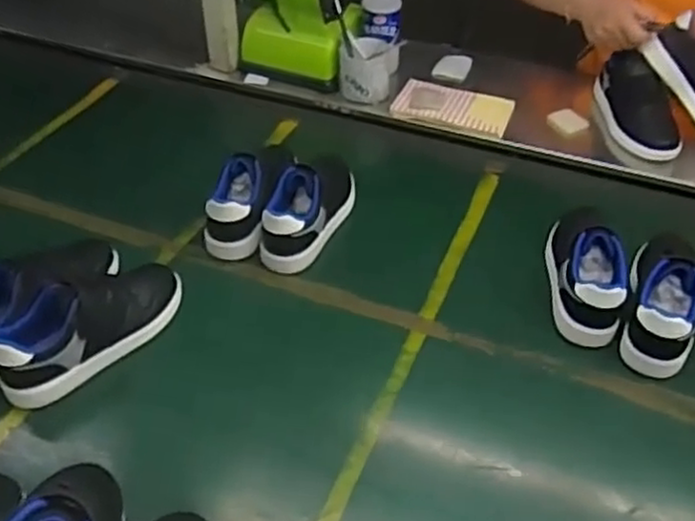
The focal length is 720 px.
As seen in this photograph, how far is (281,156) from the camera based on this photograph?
3.550 feet

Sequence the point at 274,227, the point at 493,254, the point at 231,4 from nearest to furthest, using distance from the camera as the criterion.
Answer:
the point at 274,227 < the point at 493,254 < the point at 231,4

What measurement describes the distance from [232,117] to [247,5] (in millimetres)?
190

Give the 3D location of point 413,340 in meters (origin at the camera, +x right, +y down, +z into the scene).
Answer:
(0.078, 0.093, 0.841)

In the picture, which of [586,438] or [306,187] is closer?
[586,438]

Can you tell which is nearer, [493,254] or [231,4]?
[493,254]

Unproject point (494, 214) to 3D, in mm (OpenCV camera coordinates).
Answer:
(222, -70, 1074)

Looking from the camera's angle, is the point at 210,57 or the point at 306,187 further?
the point at 210,57

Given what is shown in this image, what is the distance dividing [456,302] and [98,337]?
518 mm

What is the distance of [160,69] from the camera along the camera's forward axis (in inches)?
49.37

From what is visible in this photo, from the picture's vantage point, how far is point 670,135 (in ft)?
3.47

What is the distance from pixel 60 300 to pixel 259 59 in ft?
2.04

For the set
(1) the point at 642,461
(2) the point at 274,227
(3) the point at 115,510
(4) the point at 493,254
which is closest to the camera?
(3) the point at 115,510

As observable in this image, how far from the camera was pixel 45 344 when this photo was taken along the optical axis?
2.454ft

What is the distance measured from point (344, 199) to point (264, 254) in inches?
5.81

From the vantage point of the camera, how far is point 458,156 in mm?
1127

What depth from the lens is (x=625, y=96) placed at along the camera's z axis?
1100mm

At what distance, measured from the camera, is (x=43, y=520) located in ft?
1.57

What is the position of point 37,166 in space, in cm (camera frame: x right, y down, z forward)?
(-52.2, -15.8, 121.6)

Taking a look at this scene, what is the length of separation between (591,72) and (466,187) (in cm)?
39.5

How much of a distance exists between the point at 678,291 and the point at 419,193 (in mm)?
432

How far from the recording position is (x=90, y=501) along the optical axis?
0.57 metres

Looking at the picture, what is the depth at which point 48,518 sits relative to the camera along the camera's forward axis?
481 millimetres
